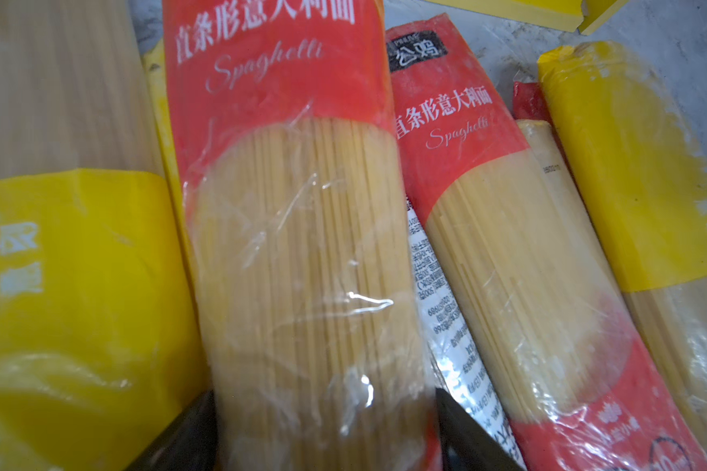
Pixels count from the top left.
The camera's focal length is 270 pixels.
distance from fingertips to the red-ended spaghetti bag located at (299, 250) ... 5.5 cm
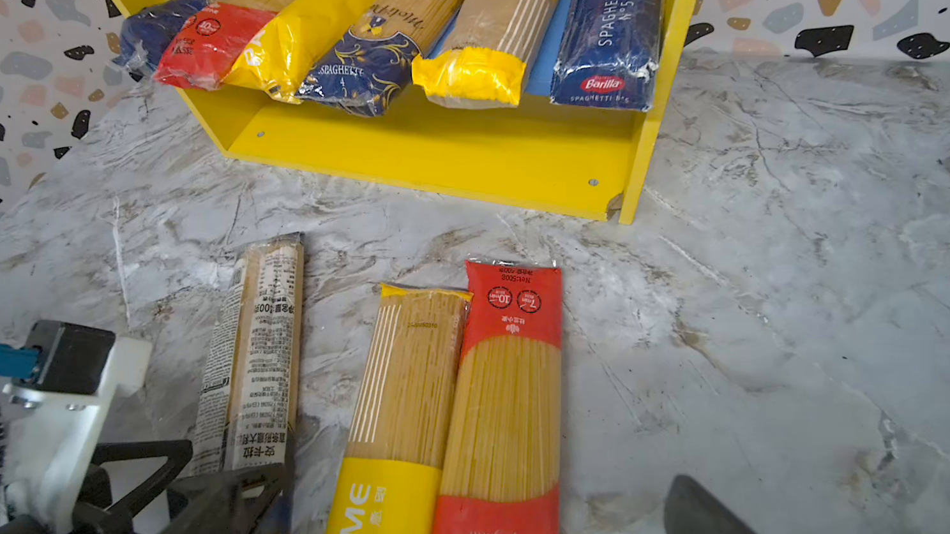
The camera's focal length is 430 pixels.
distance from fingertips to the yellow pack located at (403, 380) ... 25.0 cm
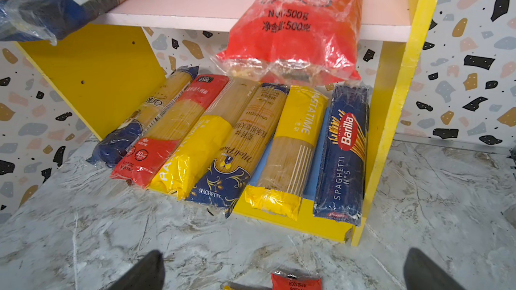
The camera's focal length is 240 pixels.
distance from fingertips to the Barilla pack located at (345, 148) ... 30.7 cm
